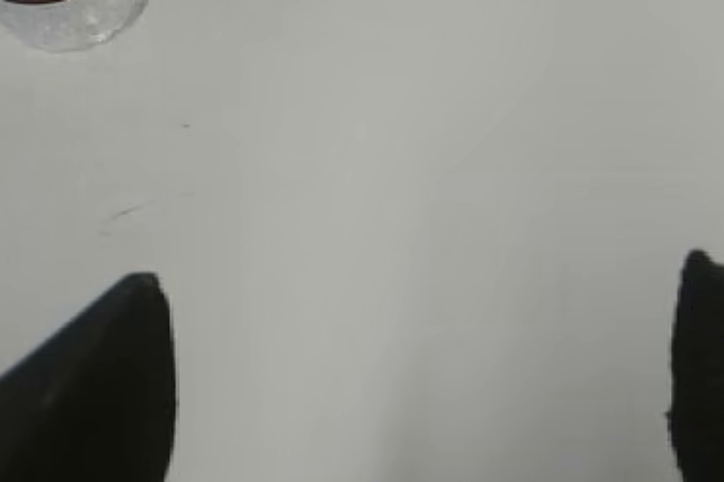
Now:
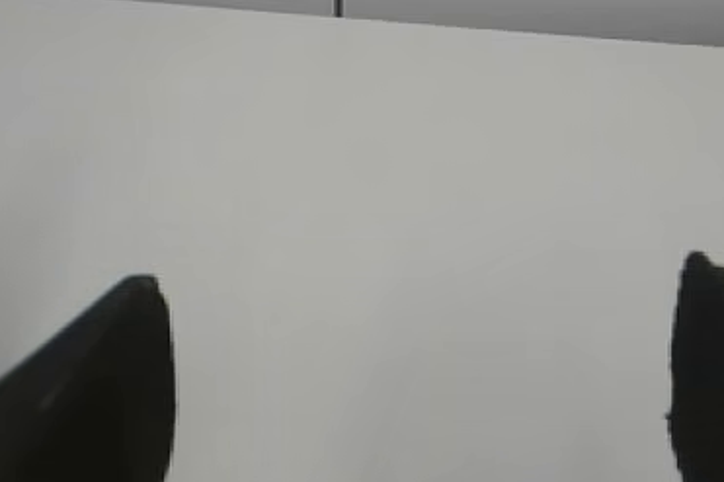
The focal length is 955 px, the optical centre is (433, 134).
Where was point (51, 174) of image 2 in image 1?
out of view
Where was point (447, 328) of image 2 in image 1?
out of view
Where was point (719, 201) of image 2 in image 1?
out of view
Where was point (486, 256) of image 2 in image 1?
out of view
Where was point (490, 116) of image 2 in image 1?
out of view
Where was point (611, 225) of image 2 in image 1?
out of view
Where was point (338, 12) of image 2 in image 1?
out of view
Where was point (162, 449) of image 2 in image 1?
on the gripper
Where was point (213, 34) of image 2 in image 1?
out of view
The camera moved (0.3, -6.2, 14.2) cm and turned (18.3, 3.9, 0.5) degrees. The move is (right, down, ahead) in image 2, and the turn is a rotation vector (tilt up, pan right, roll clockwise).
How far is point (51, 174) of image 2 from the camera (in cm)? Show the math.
Same point in image 1: out of view, so can't triangulate
Estimated depth: about 45.5 cm
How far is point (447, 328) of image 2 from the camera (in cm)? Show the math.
Same point in image 1: out of view, so can't triangulate
Estimated depth: about 39.1 cm
